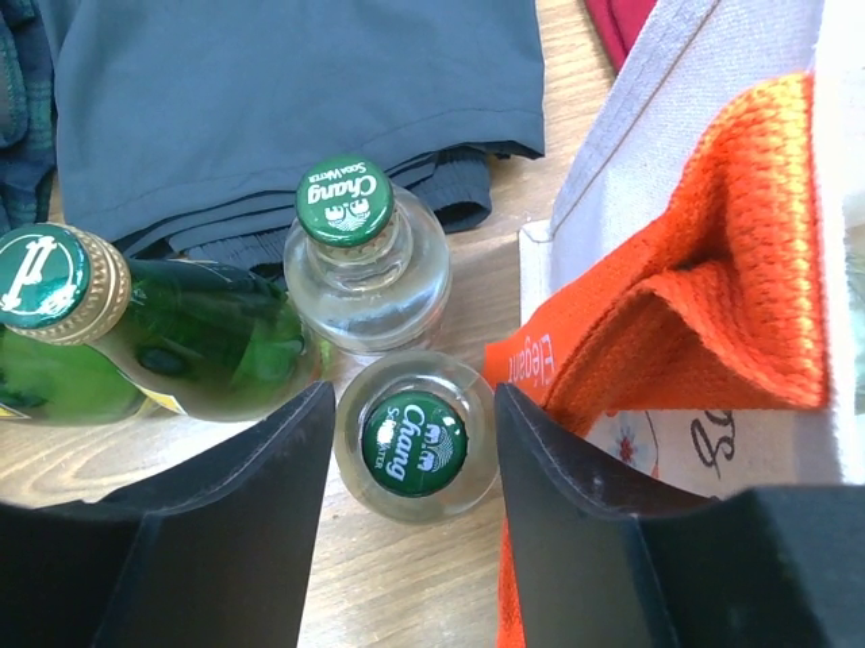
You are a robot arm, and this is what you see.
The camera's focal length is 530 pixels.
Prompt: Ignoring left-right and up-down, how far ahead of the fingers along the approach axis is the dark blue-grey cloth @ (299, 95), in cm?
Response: 21.5

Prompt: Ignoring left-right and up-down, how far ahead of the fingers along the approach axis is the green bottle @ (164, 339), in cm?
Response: 1.9

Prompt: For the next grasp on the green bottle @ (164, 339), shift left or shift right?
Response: left

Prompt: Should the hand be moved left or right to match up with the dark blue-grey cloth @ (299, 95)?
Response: left

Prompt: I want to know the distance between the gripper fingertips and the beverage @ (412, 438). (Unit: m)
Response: 0.021

